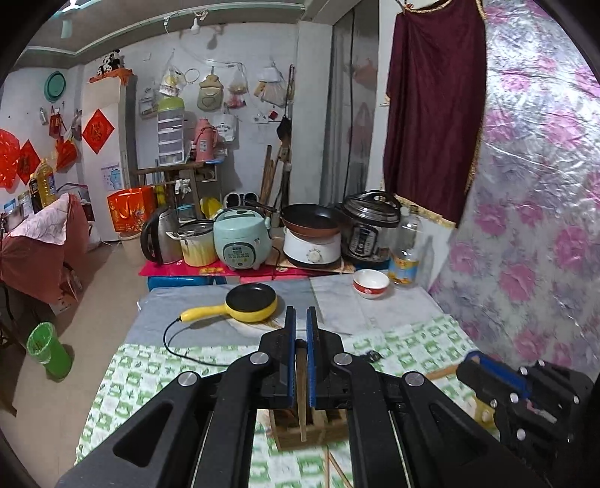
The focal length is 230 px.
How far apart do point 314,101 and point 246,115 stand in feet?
2.141

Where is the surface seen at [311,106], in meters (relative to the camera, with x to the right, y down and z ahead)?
(0.090, -1.358, 1.786)

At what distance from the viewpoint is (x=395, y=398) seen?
6.0cm

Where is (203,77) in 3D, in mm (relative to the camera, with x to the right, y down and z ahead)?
(-926, -1698, 1559)

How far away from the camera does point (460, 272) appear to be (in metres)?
0.618

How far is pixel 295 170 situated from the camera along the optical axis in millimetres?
2100

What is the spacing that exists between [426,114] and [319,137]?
1.436m

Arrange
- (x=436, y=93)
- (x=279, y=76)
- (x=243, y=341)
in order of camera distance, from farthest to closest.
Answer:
(x=279, y=76) > (x=436, y=93) > (x=243, y=341)

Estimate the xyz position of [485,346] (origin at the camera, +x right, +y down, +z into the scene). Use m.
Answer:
(0.571, 0.280, 0.502)

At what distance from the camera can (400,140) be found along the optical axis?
0.857 meters

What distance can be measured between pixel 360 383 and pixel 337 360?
1.3cm

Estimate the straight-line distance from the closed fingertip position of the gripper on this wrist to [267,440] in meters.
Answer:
0.344

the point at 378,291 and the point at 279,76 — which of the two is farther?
the point at 279,76

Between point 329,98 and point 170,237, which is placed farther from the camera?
point 329,98

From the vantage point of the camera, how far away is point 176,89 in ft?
5.085

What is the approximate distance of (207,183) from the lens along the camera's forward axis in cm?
190.3

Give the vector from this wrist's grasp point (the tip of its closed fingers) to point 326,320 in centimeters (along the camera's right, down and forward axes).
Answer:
(7.2, 14.8, 50.8)

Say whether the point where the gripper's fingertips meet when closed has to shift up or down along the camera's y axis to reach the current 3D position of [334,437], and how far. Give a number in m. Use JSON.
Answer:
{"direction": "down", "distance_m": 0.263}

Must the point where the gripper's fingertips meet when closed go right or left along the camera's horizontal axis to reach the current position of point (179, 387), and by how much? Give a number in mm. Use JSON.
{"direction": "left", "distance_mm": 40}

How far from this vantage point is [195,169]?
170.8 cm

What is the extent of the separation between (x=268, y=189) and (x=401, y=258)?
5.826 feet

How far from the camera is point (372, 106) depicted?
1940mm

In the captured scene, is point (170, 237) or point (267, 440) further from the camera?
point (170, 237)

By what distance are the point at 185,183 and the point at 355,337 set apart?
68.54 inches

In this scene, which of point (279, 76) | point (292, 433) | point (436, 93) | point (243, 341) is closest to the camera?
point (292, 433)

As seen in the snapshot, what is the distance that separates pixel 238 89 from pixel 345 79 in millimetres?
1040

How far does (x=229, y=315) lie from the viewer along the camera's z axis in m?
0.641
